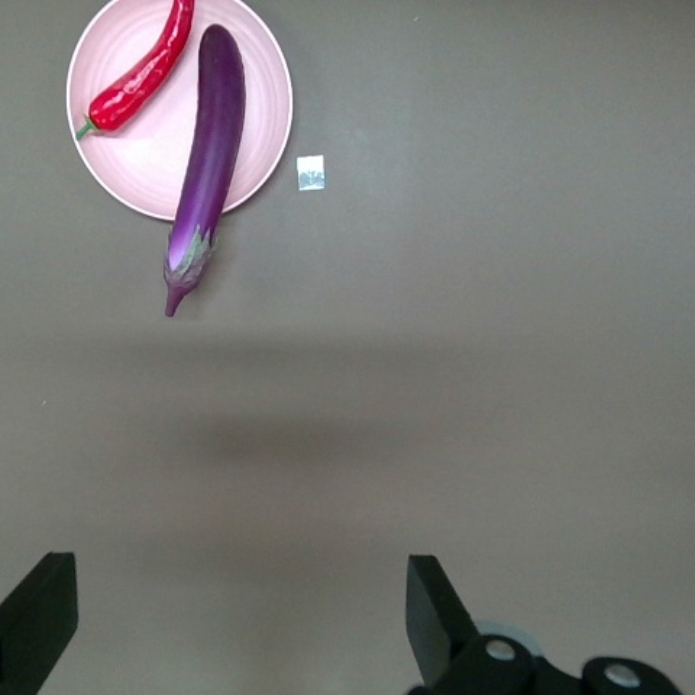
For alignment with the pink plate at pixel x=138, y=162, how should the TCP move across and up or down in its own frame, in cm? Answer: The sideways and vertical offset from the gripper's axis to the pink plate at pixel x=138, y=162 is 12.0 centimeters to the left and 20.6 centimeters up.
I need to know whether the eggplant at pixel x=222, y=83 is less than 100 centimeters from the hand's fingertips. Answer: yes
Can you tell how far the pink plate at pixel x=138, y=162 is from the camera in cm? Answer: Estimated at 51.5 centimeters.
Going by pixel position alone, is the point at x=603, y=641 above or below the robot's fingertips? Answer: The point at x=603, y=641 appears below the robot's fingertips in the photo.
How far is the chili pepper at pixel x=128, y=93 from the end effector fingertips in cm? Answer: The gap is 44.1 centimeters.
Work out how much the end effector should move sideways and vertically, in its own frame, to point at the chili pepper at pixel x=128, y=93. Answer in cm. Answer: Move 12.0 centimeters to the left and 25.7 centimeters up.
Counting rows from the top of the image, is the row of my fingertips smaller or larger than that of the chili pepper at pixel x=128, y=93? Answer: The row number is larger for the fingertips.
